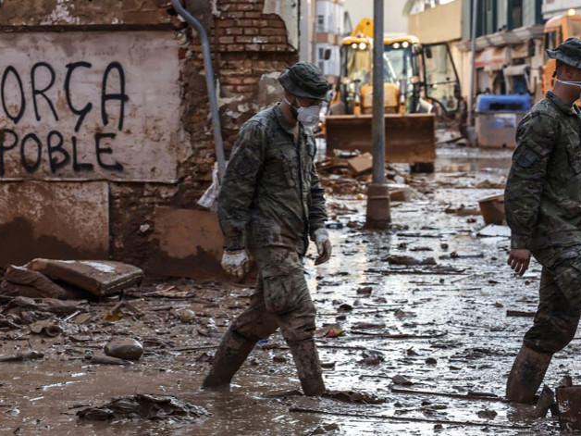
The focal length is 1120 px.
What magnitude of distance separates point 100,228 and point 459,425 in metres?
5.31

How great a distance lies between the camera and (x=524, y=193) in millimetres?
5335

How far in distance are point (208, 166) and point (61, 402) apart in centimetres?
437

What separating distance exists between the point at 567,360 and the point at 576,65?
212cm

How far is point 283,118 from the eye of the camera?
5705 millimetres

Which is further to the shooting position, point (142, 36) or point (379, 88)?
point (379, 88)

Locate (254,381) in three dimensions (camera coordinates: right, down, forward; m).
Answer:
(-0.20, 0.91, 6.25)

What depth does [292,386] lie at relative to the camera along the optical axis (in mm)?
6140

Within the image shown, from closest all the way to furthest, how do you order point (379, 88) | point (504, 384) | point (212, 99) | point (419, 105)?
1. point (504, 384)
2. point (212, 99)
3. point (379, 88)
4. point (419, 105)

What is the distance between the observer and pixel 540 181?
17.6 feet

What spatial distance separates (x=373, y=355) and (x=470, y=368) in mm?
616

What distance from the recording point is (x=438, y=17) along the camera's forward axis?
2646 inches

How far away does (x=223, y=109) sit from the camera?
32.0 feet

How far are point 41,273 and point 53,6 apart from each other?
251cm

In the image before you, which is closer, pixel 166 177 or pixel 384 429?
pixel 384 429

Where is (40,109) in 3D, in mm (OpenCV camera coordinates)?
(-2226, -963, 9941)

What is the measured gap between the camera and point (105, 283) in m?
8.72

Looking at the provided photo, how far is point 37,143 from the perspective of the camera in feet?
32.7

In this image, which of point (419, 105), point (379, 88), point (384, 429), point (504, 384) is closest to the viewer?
point (384, 429)

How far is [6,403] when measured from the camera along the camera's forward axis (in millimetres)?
5640

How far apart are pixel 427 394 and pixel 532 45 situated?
46674 millimetres

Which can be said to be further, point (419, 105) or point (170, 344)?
point (419, 105)

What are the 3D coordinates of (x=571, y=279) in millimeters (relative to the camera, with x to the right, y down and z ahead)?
(1304, 284, 5272)
